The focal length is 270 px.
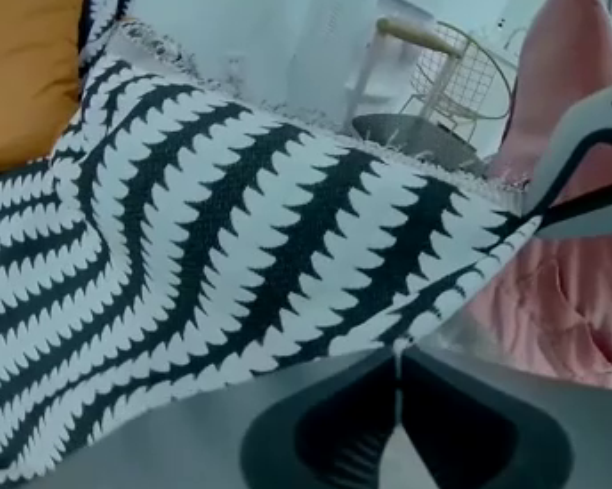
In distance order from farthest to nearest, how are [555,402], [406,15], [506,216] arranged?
[406,15]
[506,216]
[555,402]

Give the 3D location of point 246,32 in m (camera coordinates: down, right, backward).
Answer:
(-0.562, -0.198, -0.631)

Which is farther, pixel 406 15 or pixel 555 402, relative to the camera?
pixel 406 15

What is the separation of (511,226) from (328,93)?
0.787 meters

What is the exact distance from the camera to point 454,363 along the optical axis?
0.261 ft

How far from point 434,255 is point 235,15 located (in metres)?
0.781

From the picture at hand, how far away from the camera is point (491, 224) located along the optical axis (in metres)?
0.158

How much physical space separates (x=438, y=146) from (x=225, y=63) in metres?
0.644

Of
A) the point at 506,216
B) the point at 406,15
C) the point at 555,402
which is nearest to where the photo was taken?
the point at 555,402

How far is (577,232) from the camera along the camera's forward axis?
0.115 meters

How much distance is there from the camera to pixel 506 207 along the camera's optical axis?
0.157 meters

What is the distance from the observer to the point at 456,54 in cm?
55.6

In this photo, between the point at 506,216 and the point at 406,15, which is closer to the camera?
the point at 506,216

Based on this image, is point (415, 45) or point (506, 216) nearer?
point (506, 216)

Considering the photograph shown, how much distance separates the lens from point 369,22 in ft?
1.871

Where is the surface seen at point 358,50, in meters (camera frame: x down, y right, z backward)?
(-0.540, 0.116, -0.633)

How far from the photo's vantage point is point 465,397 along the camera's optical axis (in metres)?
0.061

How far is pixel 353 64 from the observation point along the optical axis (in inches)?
26.23

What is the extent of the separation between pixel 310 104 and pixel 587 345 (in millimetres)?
988

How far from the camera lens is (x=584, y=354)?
0.906 feet

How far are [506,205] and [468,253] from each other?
4.9cm

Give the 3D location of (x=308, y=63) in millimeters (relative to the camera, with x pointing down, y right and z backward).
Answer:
(-595, -22, -794)

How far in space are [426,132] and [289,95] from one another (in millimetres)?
486
